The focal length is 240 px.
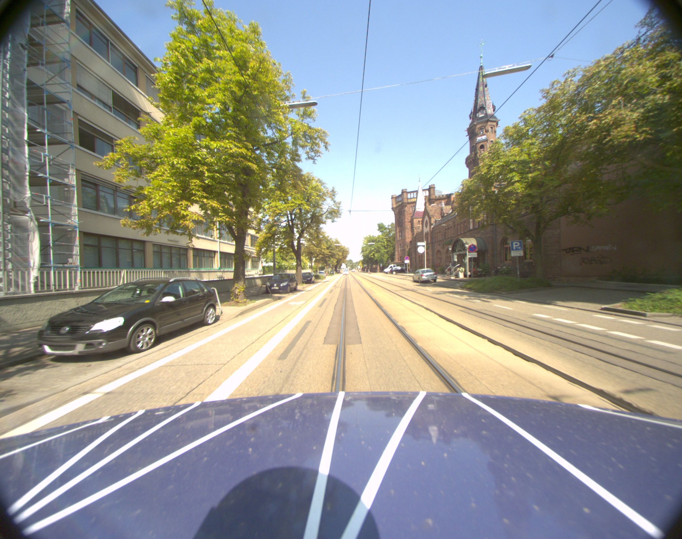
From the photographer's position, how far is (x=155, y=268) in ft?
75.4

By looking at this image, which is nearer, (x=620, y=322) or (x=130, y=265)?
(x=620, y=322)

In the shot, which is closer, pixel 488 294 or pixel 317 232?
pixel 488 294

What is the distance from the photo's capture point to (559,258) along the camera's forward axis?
57.6ft

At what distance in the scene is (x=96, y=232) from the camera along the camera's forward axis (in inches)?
682

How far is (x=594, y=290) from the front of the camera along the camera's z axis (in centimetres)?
1355

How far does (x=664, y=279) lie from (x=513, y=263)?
8786 mm

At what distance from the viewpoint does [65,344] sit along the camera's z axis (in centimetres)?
435

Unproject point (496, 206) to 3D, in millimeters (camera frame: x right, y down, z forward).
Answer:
(10379, -4415, 16125)

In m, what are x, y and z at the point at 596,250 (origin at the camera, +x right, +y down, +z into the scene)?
(17.64, -1.52, 16.60)

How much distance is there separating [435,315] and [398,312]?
1307mm

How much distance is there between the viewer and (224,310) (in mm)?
10260

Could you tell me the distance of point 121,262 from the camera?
19.8 metres

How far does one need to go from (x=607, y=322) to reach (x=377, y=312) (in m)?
6.78

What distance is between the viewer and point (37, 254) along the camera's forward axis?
10.4m

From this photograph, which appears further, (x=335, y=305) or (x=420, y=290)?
(x=420, y=290)

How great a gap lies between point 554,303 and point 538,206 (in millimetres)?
8395

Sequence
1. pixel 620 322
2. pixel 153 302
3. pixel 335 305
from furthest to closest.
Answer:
1. pixel 335 305
2. pixel 620 322
3. pixel 153 302

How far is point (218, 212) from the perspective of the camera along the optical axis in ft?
26.8

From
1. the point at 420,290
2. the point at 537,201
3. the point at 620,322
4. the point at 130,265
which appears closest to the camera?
the point at 620,322

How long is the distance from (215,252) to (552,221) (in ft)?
117

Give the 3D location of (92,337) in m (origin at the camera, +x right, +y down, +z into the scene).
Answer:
(-4.61, 1.20, 4.41)

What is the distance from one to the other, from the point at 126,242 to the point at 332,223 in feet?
62.7
